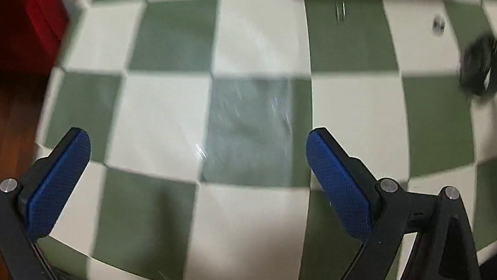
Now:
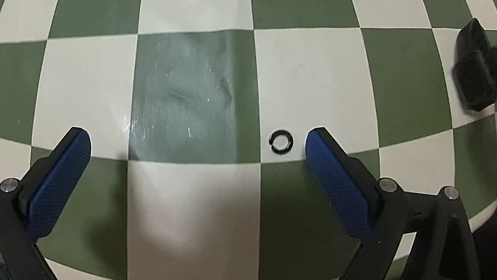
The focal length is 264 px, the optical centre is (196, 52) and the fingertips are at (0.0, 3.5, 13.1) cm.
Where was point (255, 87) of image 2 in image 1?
[309, 124]
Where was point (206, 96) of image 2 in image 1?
[269, 132]
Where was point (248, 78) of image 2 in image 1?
[304, 117]
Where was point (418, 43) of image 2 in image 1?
[449, 86]
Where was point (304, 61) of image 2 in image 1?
[351, 103]
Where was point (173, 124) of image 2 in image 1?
[239, 153]
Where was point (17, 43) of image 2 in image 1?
[93, 71]
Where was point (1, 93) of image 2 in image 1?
[76, 116]
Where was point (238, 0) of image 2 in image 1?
[299, 47]
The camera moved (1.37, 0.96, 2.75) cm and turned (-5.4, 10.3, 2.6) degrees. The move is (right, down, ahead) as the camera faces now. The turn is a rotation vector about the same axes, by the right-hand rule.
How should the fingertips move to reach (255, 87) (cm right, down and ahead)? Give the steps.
In image 1: (309, 124)
Lens distortion: too large to triangulate
Depth ~ 14.4 cm
Right of the camera = (x - centre x) * depth / focal length = (255 - 196) * 14.4 / 264 = 3.2 cm
Down from the camera = (y - centre y) * depth / focal length = (87 - 52) * 14.4 / 264 = 1.9 cm
From the fingertips = (right, down, depth) - fingertips = (3.2, 1.9, 14.4) - (0.0, 3.5, 13.1) = (3.2, -1.6, 1.3) cm
Would the fingertips close on that exact spot? no
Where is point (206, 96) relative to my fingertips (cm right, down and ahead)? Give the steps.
In image 1: (269, 132)
Lens distortion: too large to triangulate
Depth ~ 14.6 cm
Right of the camera = (x - centre x) * depth / focal length = (206 - 196) * 14.6 / 264 = 0.6 cm
Down from the camera = (y - centre y) * depth / focal length = (96 - 52) * 14.6 / 264 = 2.4 cm
From the fingertips = (right, down, depth) - fingertips = (0.6, 2.4, 14.6) - (0.0, 3.5, 13.1) = (0.6, -1.1, 1.5) cm
Would the fingertips close on that exact spot? no
